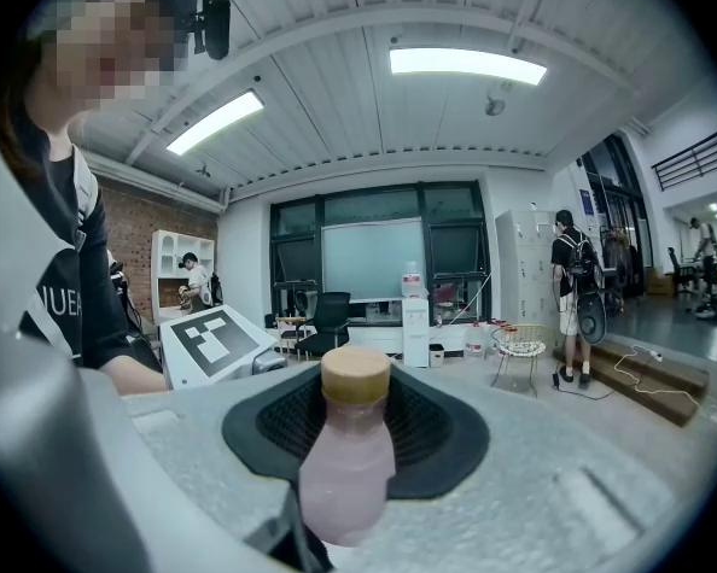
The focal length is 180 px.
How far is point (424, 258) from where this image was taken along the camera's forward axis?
264.6 cm

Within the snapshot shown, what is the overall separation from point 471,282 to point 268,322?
330.4 cm

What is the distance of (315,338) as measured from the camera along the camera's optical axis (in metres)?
2.18

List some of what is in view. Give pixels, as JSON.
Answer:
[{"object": "bottle", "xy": [345, 465]}]

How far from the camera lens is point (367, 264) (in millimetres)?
2821

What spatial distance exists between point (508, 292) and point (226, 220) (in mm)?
4727

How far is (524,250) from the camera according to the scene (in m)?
1.64

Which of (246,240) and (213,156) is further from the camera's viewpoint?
(246,240)

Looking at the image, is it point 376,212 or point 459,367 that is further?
point 376,212

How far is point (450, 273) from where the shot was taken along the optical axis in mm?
2557

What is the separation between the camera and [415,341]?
2.09 m

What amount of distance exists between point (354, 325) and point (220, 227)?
3.15m

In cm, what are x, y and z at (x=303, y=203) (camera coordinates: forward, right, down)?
(296.6, -98.1, -147.0)

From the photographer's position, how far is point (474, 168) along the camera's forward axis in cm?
207.4

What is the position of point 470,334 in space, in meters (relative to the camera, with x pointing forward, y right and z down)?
(2.058, 1.398, 0.624)

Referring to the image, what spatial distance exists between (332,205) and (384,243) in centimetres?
112.7

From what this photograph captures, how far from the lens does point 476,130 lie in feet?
5.17
